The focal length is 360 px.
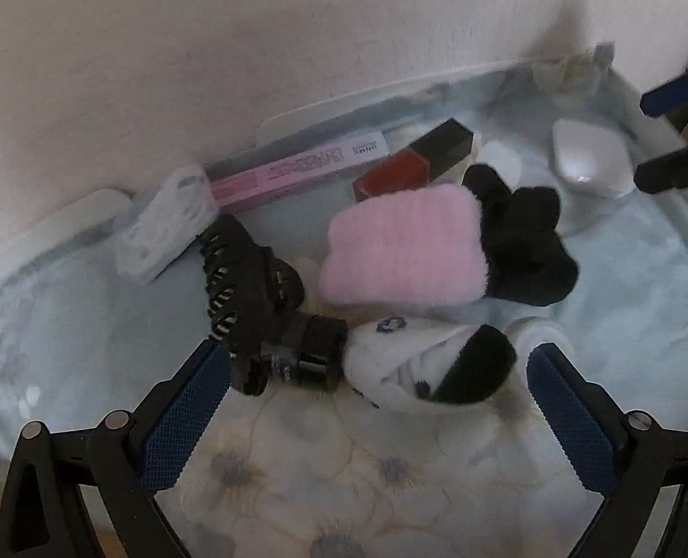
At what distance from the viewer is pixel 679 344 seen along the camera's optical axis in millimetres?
138

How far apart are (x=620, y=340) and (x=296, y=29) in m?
0.247

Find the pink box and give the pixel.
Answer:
(288,170)

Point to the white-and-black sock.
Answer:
(428, 365)

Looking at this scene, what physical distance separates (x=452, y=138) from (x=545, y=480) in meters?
0.216

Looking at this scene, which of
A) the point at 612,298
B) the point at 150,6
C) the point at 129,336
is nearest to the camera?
the point at 150,6

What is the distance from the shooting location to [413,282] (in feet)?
0.515

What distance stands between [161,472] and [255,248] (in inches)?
5.46

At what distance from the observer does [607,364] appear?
0.148 meters

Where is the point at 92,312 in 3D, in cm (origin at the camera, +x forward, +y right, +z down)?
(21.3, -18.4, 2.6)

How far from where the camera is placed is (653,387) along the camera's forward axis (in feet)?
0.444

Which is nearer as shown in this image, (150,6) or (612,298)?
(150,6)

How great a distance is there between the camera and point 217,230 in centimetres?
20.5

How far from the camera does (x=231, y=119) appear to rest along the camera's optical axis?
0.202 m

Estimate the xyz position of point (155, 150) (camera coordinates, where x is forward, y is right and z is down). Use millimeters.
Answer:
(205, -129, -84)

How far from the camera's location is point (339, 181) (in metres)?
0.224

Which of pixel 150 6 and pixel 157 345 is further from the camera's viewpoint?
pixel 157 345

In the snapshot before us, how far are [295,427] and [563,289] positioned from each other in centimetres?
16.8

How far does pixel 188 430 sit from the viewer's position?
0.085m
